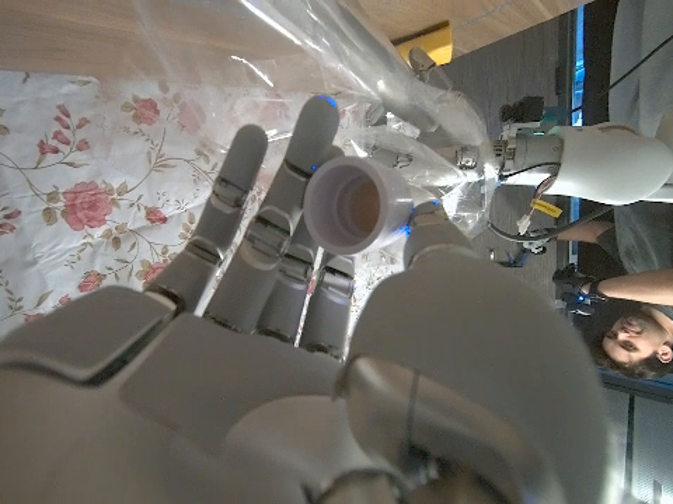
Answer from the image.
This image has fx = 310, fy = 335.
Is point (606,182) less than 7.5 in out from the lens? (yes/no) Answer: no
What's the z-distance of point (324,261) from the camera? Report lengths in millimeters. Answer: I'd say 147 mm.
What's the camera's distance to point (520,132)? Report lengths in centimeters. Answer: Around 39.8 cm.
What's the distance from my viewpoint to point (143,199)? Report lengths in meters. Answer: It's about 0.601 m away.
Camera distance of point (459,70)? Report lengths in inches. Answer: Maybe 77.1 in.
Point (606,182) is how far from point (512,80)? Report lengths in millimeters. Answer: ~1824 mm
